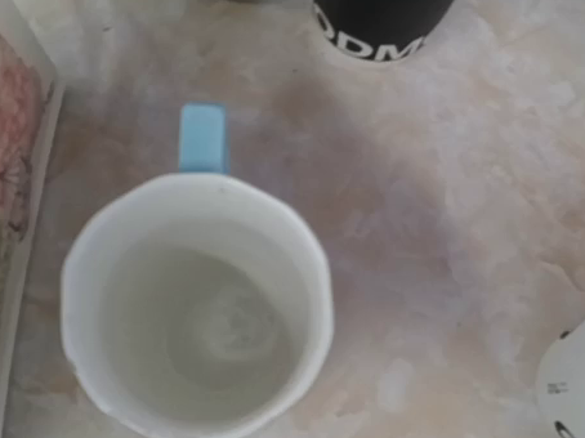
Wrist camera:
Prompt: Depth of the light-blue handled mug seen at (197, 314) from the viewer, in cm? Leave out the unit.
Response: 28.7

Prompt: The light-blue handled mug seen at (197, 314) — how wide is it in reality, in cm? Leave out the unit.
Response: 8.1

